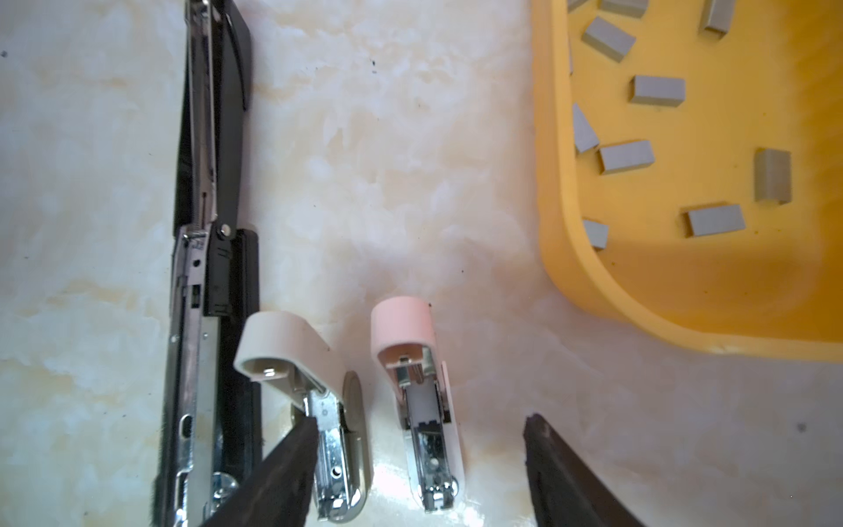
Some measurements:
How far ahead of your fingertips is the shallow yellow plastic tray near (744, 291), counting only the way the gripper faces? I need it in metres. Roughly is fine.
0.07
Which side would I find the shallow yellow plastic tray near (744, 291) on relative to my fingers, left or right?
right
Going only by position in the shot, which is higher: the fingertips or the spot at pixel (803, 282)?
the spot at pixel (803, 282)
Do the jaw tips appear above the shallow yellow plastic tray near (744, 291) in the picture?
no
